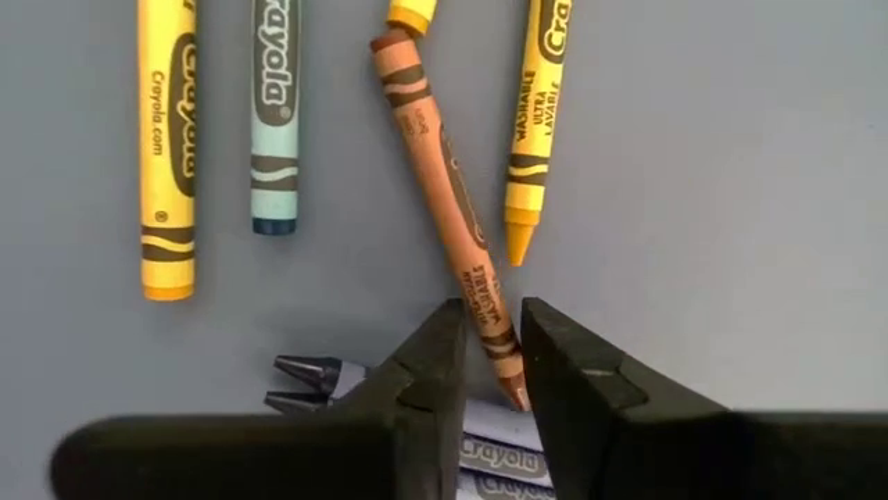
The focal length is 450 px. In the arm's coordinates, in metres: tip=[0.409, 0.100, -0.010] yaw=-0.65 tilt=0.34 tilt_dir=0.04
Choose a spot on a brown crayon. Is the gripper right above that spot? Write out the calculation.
Brown crayon: at (444, 193)
Spot straight below the gripper: (486, 328)
Error right in the picture ≈ -0.014 m
Error up in the picture ≈ 0.032 m
Picture right, in the arm's axes = (cos(yaw), sin(yaw)) = (cos(-0.65), sin(-0.65)) = (0.796, -0.605)
Picture up, in the arm's axes = (-sin(yaw), cos(yaw)) = (0.605, 0.796)
Move = error right · picture right + error up · picture up = -0.014 · (0.796, -0.605) + 0.032 · (0.605, 0.796) = (0.008, 0.034) m
New position = tip + move = (0.409, 0.100) + (0.008, 0.034) = (0.417, 0.134) m
Length of the move = √(0.008² + 0.034²) = 0.035 m
Lined up (within 0.02 m)? 0.035 ≥ 0.02, so no
